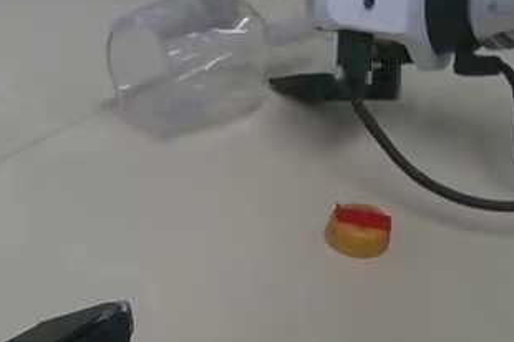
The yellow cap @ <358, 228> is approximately 2.7 cm in width.
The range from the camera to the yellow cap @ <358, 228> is 29.9 cm.
